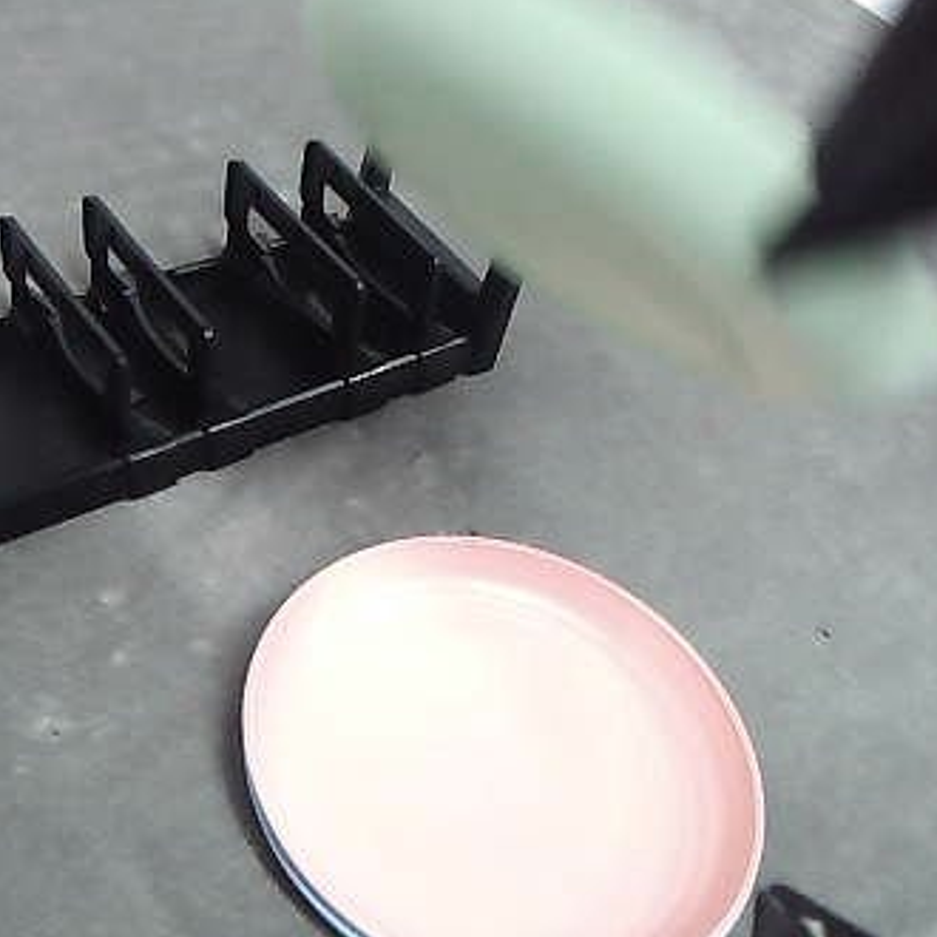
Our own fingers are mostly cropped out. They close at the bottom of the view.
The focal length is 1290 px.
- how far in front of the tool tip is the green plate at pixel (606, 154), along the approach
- about 19.2 cm
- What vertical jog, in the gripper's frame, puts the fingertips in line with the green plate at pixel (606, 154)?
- up by 6.8 cm
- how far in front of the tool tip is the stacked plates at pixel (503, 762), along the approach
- about 35.1 cm
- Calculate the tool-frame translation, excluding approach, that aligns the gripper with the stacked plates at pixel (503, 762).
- right by 7.5 cm and down by 15.8 cm
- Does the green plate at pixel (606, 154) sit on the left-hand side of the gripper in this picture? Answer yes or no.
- no
